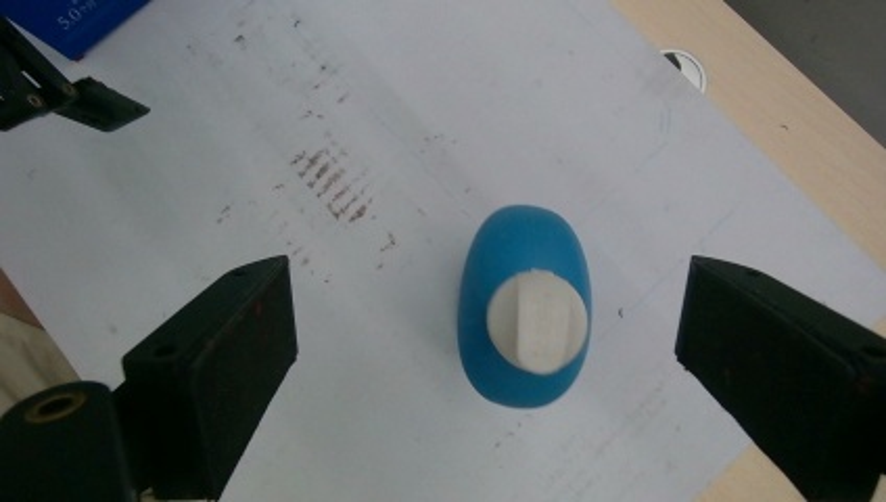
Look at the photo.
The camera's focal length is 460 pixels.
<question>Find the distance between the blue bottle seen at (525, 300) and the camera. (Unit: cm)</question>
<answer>~14.7 centimetres.</answer>
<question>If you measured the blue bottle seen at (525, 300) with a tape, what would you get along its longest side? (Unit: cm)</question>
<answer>~8.2 centimetres.</answer>
